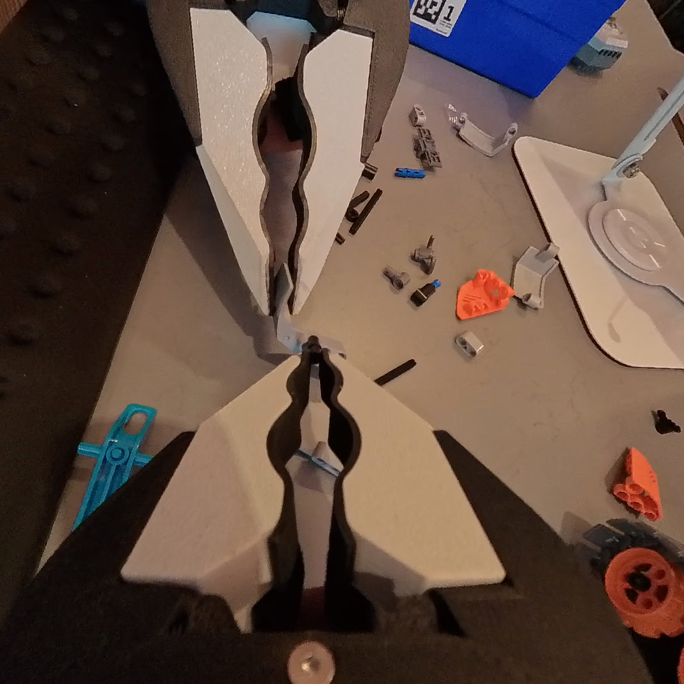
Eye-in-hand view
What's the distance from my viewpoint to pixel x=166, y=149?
Its depth is about 217 mm.
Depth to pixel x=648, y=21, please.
Looks like 828 mm.
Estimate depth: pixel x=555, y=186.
365 mm from the camera.
